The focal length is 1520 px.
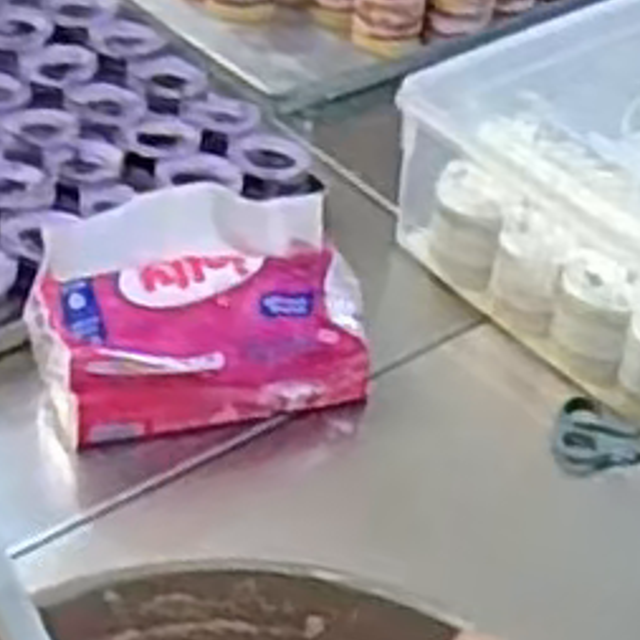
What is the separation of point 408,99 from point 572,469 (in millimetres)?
276

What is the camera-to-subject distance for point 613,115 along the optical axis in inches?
39.72

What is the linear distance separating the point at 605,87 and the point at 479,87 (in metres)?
0.09

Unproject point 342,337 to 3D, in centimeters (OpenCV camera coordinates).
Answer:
(1.4, 1.1, 93.1)

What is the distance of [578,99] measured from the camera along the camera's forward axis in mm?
1015

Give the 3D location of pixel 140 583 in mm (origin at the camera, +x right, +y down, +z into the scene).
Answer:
(-72, 105, 601)

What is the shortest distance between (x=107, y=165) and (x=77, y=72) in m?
0.12

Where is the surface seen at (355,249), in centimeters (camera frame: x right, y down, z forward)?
(2.5, -5.0, 108.0)

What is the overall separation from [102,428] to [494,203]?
29.7 cm

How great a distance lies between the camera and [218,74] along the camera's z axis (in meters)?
1.16

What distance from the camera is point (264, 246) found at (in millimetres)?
911

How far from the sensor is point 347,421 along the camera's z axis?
0.94 metres

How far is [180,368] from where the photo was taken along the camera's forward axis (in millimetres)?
882

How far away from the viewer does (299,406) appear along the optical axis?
3.042ft

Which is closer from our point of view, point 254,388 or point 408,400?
point 254,388

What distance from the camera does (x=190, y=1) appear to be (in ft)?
4.40

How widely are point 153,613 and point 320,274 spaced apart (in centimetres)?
36.2

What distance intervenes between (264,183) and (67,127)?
0.15 m

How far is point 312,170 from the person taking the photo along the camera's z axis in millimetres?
1092
